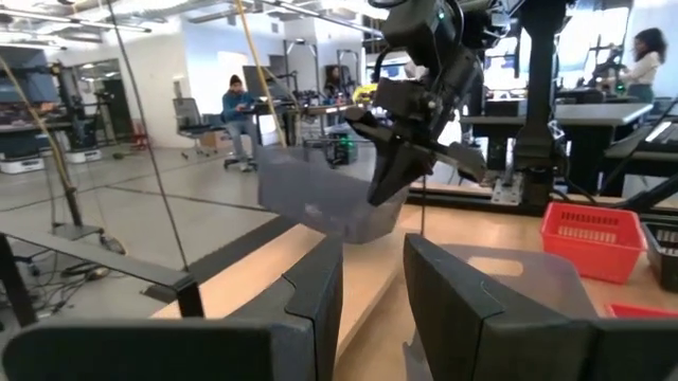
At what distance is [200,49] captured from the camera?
539.7cm

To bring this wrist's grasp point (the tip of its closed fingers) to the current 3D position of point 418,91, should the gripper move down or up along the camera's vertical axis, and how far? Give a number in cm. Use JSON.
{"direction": "up", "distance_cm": 12.6}

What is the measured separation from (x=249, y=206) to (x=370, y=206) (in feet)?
10.710

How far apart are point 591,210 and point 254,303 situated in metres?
0.647

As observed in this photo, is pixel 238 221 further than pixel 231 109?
No

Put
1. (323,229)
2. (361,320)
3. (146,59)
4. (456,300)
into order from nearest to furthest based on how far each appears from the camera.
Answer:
1. (456,300)
2. (361,320)
3. (323,229)
4. (146,59)

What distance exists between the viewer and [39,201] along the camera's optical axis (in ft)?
12.053

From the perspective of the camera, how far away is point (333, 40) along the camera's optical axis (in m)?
5.011

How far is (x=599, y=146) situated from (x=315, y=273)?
1102 millimetres

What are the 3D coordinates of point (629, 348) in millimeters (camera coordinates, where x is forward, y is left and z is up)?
(35, -30, -16)

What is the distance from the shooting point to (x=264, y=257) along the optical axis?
1.549 feet

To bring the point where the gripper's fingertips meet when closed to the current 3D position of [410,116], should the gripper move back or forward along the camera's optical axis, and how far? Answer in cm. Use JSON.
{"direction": "forward", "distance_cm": 25.2}

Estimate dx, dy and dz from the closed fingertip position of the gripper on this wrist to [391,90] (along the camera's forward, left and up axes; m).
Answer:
(0.254, -0.043, 0.129)

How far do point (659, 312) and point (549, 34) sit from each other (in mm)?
452

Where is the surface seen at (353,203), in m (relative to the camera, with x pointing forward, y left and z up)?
(0.409, -0.014, -0.011)

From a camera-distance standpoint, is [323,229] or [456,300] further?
[323,229]

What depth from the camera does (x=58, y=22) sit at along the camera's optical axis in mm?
4724

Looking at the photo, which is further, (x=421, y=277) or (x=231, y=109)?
(x=231, y=109)

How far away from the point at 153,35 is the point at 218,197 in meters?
3.324

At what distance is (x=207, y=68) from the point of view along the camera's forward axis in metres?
5.470

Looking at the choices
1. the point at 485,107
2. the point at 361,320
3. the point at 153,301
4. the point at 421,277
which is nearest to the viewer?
the point at 421,277

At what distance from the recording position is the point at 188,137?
563.6cm

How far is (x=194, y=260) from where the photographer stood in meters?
2.465

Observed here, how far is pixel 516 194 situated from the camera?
0.736 meters

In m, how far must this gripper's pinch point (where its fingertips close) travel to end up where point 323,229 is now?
0.321

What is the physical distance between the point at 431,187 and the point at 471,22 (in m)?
0.490

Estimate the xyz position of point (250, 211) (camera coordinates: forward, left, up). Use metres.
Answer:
(3.436, 0.913, -0.170)
